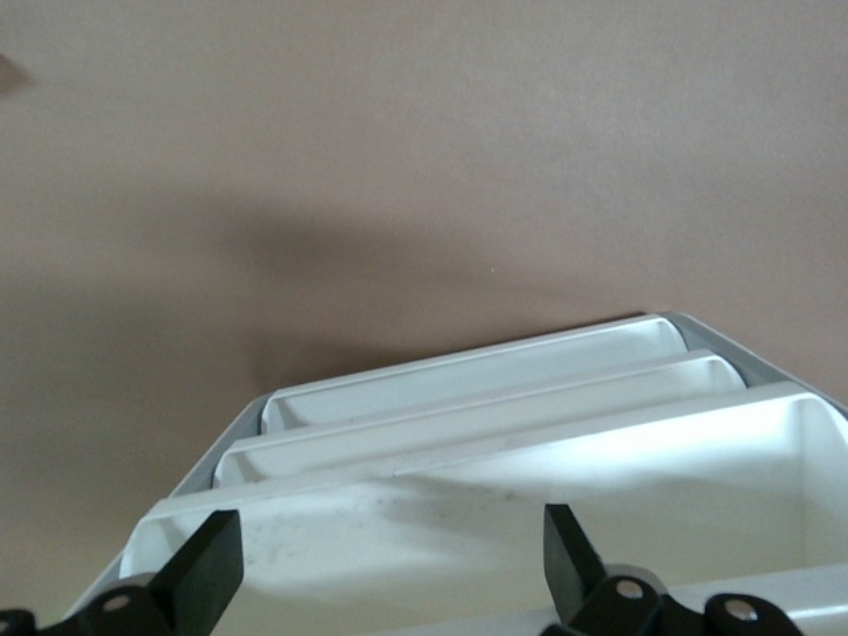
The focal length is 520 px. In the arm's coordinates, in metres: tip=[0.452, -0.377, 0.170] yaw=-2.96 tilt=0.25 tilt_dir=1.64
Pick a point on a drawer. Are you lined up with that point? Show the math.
Drawer: at (463, 476)
Spot straight below the gripper: (401, 473)
Error right in the picture ≈ 0.022 m
Error up in the picture ≈ 0.000 m
Picture right, in the arm's axes = (cos(yaw), sin(yaw)) = (cos(-2.96), sin(-2.96)) = (-0.984, -0.181)
Picture up, in the arm's axes = (-sin(yaw), cos(yaw)) = (0.181, -0.984)
Move = error right × picture right + error up × picture up = 0.022 × (-0.984, -0.181) + 0.000 × (0.181, -0.984) = (-0.022, -0.004) m
Target = tip + move = (0.452, -0.377) + (-0.022, -0.004) = (0.430, -0.381) m
Length of the move = √((-0.022)² + (-0.004)²) = 0.022 m
Lined up (within 0.02 m)? 0.022 ≥ 0.02, so no
